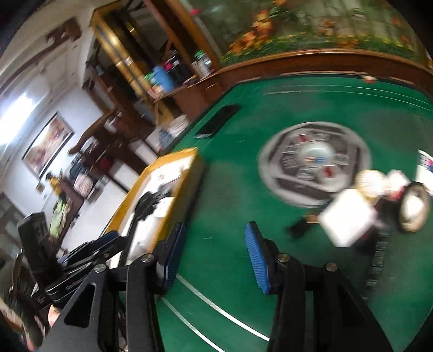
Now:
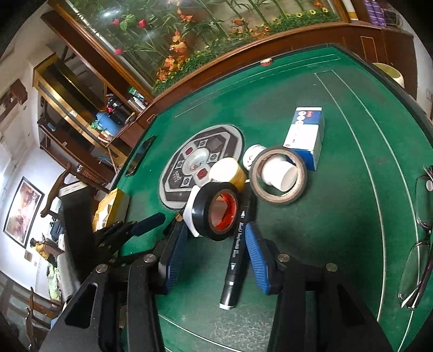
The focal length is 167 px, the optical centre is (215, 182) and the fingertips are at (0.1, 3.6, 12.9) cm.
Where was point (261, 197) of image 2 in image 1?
[401, 221]
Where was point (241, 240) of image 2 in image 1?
[381, 258]
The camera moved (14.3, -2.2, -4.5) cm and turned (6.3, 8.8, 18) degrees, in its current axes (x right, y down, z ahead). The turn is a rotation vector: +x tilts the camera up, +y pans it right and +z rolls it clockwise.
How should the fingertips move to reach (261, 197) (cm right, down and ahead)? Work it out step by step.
Match in image 1: (401, 221)
Lens distortion: too large to triangulate
Depth ≈ 16.0 cm
Right of the camera = (x − centre x) × depth / focal length = (261 − 215) × 16.0 / 167 = 4.4 cm
Down from the camera = (y − centre y) × depth / focal length = (197 − 182) × 16.0 / 167 = 1.4 cm
From the fingertips = (right, down, depth) − fingertips = (4.4, 1.4, 16.0) − (0.1, 3.6, 12.9) = (4.3, -2.2, 3.1) cm
Would the fingertips close on that exact spot? no
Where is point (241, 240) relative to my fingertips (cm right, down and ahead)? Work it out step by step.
Match in image 1: (381, 258)
Lens distortion: too large to triangulate
Depth ≈ 15.6 cm
Right of the camera ≈ 2.5 cm
Down from the camera ≈ 5.8 cm
From the fingertips = (right, down, depth) − fingertips = (2.5, 5.8, 15.6) − (0.1, 3.6, 12.9) = (2.4, 2.2, 2.7) cm
Would the fingertips close on that exact spot? no
